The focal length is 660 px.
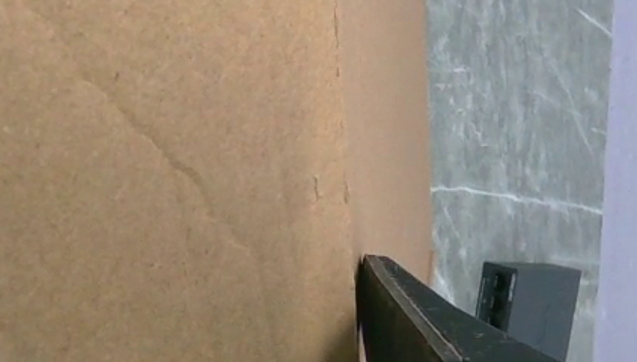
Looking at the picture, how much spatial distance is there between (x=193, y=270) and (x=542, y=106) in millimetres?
455

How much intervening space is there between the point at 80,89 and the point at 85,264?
0.066 feet

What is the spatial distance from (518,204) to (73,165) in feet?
1.497

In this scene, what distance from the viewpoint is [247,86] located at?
0.092m

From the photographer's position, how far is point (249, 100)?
3.68 inches

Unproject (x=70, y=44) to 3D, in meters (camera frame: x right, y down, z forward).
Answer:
(-0.026, -0.014, 0.067)

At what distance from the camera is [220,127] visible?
0.089m

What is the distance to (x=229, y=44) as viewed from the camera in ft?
0.289

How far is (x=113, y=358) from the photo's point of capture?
79 mm

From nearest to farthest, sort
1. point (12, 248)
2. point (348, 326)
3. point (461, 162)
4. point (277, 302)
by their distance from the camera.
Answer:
point (12, 248), point (277, 302), point (348, 326), point (461, 162)

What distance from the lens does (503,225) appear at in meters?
0.482

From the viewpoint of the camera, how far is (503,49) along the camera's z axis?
1.488ft

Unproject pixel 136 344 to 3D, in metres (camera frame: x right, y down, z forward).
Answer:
(-0.024, 0.021, 0.082)

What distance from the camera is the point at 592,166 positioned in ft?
1.875

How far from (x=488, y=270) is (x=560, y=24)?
191 millimetres

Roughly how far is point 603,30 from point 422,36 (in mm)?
242

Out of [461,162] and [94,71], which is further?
[461,162]

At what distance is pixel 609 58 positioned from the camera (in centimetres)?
56.7

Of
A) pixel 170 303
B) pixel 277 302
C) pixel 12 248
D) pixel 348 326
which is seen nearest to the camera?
pixel 12 248

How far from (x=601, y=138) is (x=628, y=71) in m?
0.057

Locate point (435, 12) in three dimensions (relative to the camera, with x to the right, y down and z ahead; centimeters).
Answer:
(6.8, -9.9, 39.6)

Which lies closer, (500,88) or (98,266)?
(98,266)

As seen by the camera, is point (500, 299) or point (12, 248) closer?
point (12, 248)
